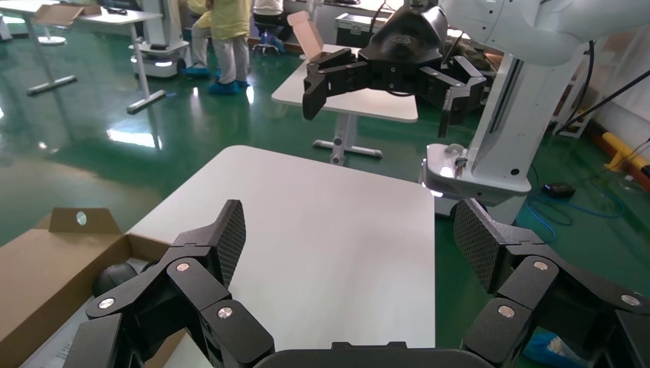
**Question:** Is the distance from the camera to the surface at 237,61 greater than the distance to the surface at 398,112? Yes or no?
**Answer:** yes

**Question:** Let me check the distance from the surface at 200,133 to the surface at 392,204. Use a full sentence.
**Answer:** The distance separating the surface at 200,133 and the surface at 392,204 is roughly 235 cm.

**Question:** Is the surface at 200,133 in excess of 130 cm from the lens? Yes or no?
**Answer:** yes

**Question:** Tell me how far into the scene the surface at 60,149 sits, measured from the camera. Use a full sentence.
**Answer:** The camera sees the surface at 60,149 at a depth of 241 cm.

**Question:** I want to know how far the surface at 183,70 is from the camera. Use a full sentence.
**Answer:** The surface at 183,70 lies at roughly 385 cm from the camera.

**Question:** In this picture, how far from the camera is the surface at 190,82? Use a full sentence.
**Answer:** Seen from the camera, the surface at 190,82 lies at a depth of 383 cm.

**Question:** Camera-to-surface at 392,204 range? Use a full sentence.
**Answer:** Looking through the camera, the surface at 392,204 is about 82 cm away.

